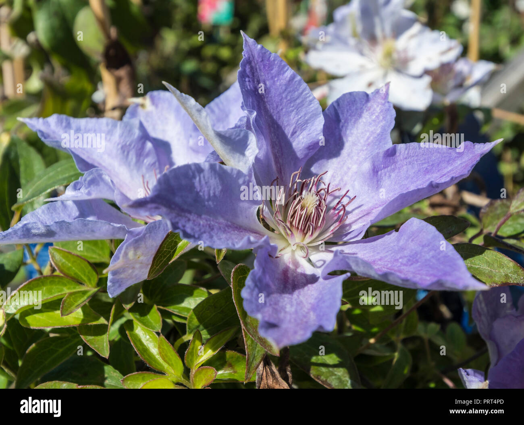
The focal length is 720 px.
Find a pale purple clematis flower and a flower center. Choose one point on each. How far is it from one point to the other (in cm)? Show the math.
Pale purple clematis flower: pixel (315, 199), depth ~ 30.4 cm
Flower center: pixel (305, 212), depth ~ 29.8 cm
Difference across the image ~ 0.7 cm
Depth difference = 30.4 - 29.8 = 0.6 cm
Straight-line distance = sqrt(difference across the image**2 + depth difference**2) = sqrt(0.7**2 + 0.6**2) = 0.9 cm
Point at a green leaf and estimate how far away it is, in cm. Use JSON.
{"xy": [249, 321], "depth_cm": 26.6}
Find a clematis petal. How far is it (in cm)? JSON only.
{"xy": [406, 259], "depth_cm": 26.4}
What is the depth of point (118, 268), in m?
0.267
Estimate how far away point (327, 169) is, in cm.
31.3
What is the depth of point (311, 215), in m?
0.300
